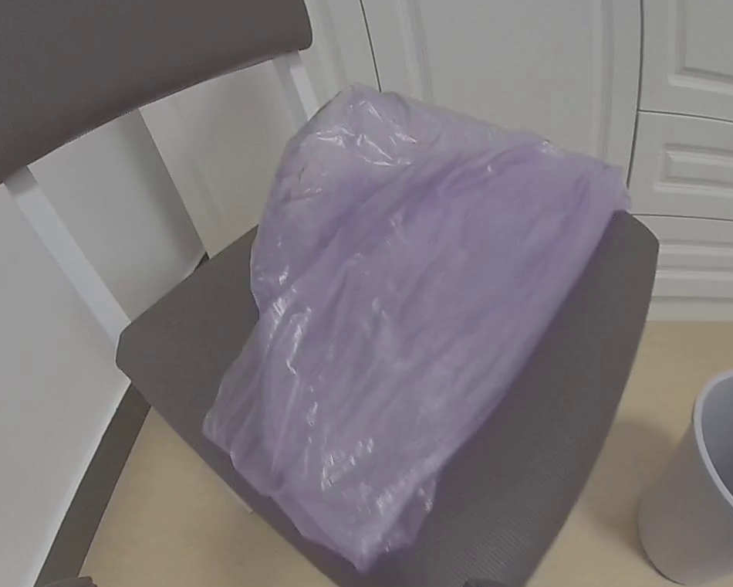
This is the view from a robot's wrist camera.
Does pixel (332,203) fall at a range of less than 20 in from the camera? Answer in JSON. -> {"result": true}
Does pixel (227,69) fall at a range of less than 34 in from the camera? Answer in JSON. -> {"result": true}
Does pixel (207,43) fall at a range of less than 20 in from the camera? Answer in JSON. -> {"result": true}
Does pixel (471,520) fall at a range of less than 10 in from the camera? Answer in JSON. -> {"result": true}
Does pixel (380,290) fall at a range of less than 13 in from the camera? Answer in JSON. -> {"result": true}
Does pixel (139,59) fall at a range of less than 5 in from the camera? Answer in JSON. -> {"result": false}
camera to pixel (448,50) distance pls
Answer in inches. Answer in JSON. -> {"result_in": 22.2}
